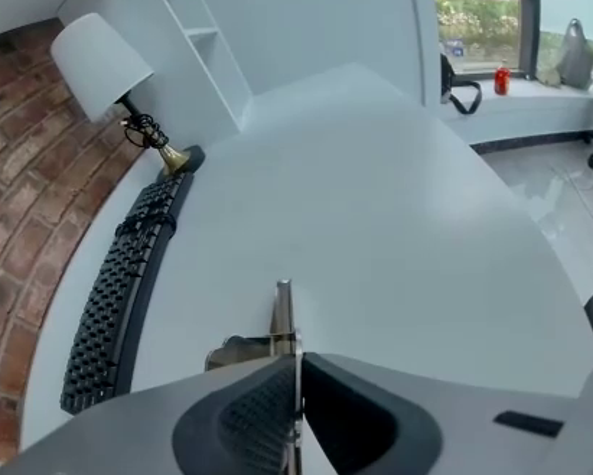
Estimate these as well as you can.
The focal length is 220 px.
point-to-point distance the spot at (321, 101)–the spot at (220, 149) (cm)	25.4
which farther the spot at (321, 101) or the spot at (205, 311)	spot at (321, 101)
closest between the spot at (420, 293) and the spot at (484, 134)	spot at (420, 293)
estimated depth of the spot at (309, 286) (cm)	19.1
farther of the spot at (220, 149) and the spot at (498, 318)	spot at (220, 149)
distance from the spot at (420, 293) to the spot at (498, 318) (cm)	6.4
